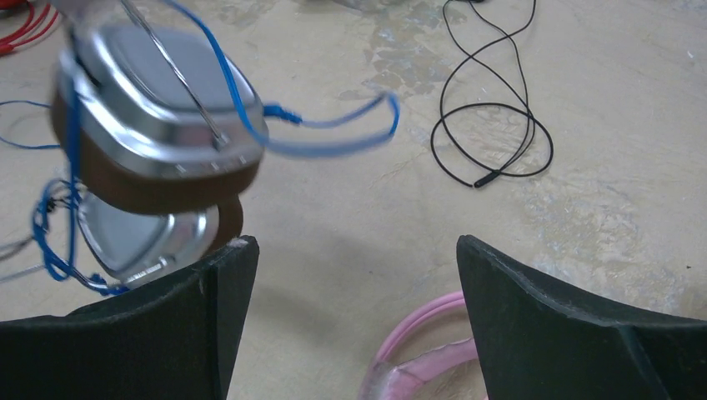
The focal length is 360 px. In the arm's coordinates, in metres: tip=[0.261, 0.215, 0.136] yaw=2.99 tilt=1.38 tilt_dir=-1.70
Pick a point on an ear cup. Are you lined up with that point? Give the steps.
Ear cup: at (141, 195)
Where the gripper would land if lowered vertically: (370, 308)
Offset right in the image ≈ -0.080 m
Offset up in the image ≈ 0.011 m
Image right, in the arm's axes = (cos(yaw), sin(yaw)) = (cos(2.99), sin(2.99)) = (-0.989, 0.151)
Image up, in the arm's axes = (-sin(yaw), cos(yaw)) = (-0.151, -0.989)
Move = offset right × image right + offset up × image up = -0.080 × (-0.989, 0.151) + 0.011 × (-0.151, -0.989) = (0.077, -0.023) m
Target = tip + move = (0.261, 0.215) + (0.077, -0.023) = (0.338, 0.192) m
Length of the move = √(0.077² + (-0.023)²) = 0.080 m
Lined up (within 0.02 m)? 0.080 ≥ 0.02, so no
